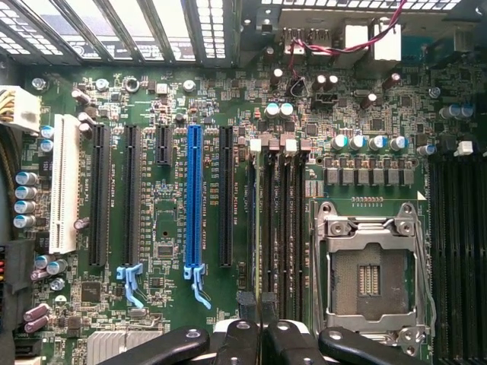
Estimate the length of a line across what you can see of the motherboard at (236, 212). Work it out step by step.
True size ≈ 27.6 cm
Opposite edges: (18, 214), (430, 211)
Size in pixels = sqrt((430 - 18)^2 + (214 - 211)^2) = 412 px
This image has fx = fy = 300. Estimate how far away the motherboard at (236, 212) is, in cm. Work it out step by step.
Distance = focal length * true size / size in pixels = 300 * 27.6 / 412 = 20.1 cm
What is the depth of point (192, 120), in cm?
20.4
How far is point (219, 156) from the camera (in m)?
0.197
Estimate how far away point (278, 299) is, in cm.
19.7
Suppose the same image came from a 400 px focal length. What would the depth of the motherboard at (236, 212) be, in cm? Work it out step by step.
Distance = focal length * true size / size in pixels = 400 * 27.6 / 412 = 26.8 cm
